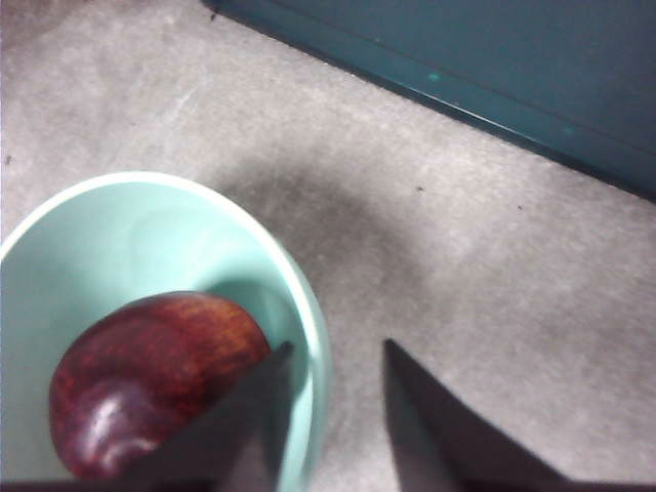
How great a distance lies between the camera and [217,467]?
0.070 metres

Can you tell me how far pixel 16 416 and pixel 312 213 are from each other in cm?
12.4

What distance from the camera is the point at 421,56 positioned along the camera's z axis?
0.169m

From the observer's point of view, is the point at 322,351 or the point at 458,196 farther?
the point at 458,196

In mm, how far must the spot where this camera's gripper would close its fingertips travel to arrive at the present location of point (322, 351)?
7

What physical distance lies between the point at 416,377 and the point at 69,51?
223 millimetres

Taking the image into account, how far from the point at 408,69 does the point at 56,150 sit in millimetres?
163

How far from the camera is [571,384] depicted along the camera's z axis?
0.147 m

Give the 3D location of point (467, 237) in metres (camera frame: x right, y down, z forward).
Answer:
(0.046, -0.003, 0.161)

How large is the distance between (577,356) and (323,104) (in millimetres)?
126

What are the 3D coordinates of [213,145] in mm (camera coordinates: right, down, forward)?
(-51, -42, 193)

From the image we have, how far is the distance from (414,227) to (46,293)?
5.17 inches

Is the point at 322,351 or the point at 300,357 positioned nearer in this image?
the point at 322,351

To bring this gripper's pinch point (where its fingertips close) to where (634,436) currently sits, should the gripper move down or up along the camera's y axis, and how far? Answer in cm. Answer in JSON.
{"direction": "down", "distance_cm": 2.9}

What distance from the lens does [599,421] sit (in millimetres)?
144

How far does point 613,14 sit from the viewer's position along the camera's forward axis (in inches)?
6.00

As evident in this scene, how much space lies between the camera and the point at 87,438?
115mm

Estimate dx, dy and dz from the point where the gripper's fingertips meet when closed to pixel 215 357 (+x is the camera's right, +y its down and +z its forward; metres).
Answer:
(-0.035, 0.002, 0.007)

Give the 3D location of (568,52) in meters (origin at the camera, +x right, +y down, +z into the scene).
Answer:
(0.077, -0.064, 0.155)

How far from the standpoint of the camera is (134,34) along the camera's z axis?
21.0cm

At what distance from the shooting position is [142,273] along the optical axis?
6.92 inches

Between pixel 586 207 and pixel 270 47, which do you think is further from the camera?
pixel 270 47

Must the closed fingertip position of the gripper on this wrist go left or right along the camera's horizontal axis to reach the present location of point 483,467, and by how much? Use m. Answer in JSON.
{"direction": "right", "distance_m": 0.021}

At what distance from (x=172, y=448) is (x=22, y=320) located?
4.67 inches

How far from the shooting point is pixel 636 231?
0.147 m

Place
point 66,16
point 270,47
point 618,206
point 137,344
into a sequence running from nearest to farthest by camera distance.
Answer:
point 137,344 < point 618,206 < point 270,47 < point 66,16

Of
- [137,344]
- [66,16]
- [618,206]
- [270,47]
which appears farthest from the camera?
[66,16]
